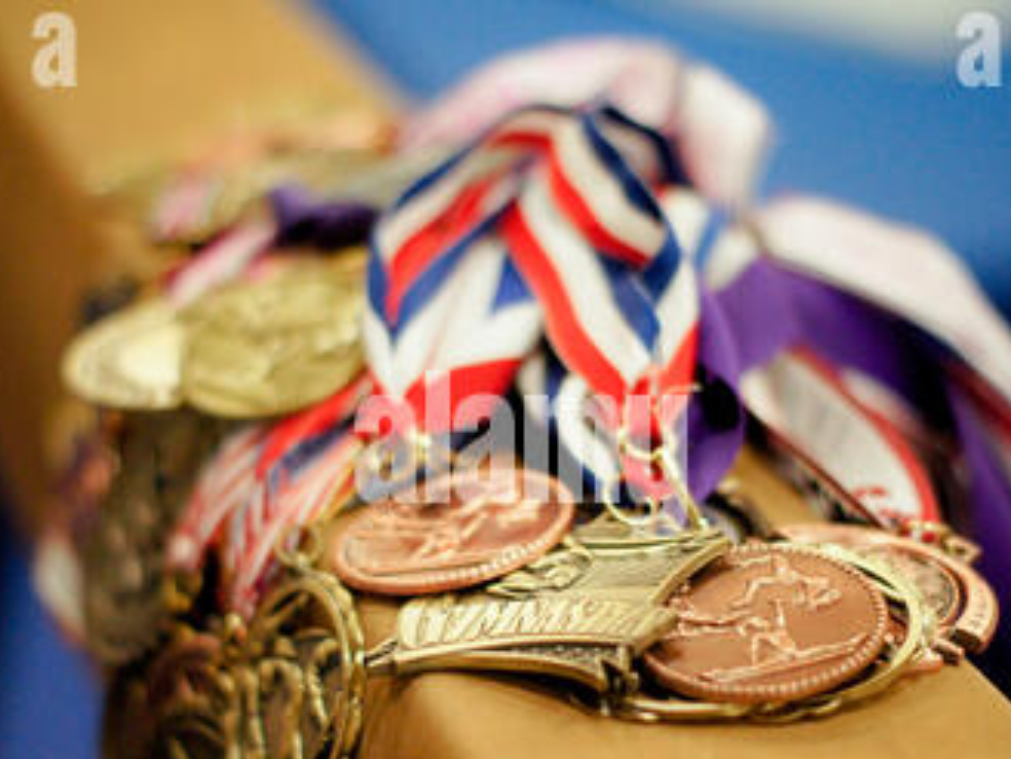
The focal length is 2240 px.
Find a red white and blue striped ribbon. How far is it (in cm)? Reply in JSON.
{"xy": [534, 266], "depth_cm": 50.1}
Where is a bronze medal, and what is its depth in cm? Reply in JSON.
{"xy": [451, 532], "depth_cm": 44.8}
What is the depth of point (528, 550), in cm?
43.8
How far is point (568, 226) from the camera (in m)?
0.502
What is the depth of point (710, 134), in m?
0.548
